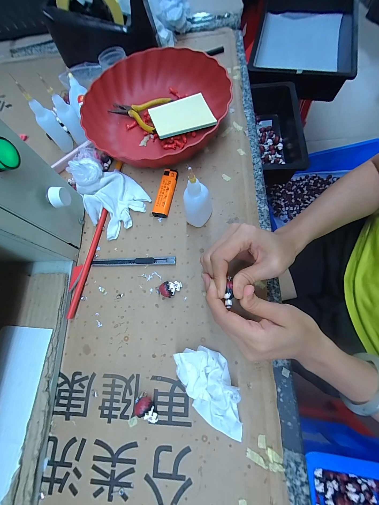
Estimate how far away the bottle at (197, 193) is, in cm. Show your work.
Opposite edges: (189, 166), (199, 227)
Real size across the view ~ 8.0 cm
Size in the image = sqrt((199 - 189)**2 + (227 - 166)**2) = 62 px
Focal length ~ 200 px
Depth = focal length * real size / size in the image = 200 * 8.0 / 62 = 25.8 cm
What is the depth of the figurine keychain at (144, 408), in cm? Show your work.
Opposite edges: (145, 393), (145, 420)
Real size across the view ~ 3.1 cm
Size in the image = 420 - 393 = 27 px
Depth = focal length * real size / size in the image = 200 * 3.1 / 27 = 23.0 cm
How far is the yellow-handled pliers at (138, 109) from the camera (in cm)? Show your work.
Opposite edges: (108, 111), (173, 99)
Real size across the view ~ 11.8 cm
Size in the image = sqrt((173 - 108)**2 + (111 - 99)**2) = 66 px
Depth = focal length * real size / size in the image = 200 * 11.8 / 66 = 35.8 cm
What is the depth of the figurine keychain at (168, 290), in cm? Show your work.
Opposite edges: (157, 288), (181, 288)
Real size across the view ~ 3.3 cm
Size in the image = 181 - 157 = 24 px
Depth = focal length * real size / size in the image = 200 * 3.3 / 24 = 27.5 cm
